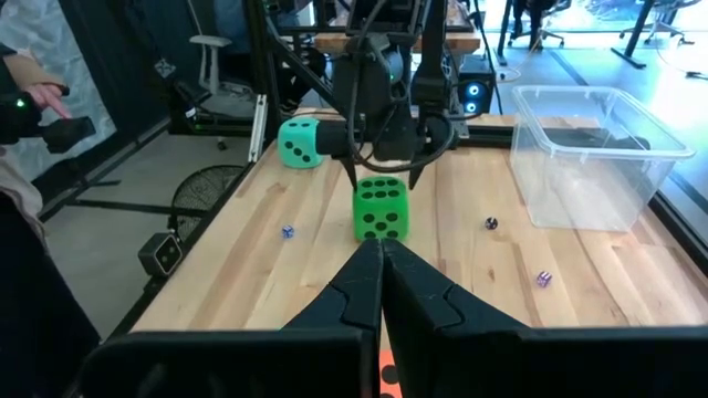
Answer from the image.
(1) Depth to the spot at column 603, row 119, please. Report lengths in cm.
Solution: Close to 65.0cm.
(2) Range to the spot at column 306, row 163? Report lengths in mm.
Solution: Roughly 726mm from the viewpoint.
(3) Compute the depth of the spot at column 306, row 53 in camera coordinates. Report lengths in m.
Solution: 1.867m.
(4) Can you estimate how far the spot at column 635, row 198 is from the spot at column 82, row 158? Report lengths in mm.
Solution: I'd say 2788mm.
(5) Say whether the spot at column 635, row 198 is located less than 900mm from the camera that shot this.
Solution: yes
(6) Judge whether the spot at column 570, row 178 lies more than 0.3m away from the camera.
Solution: yes
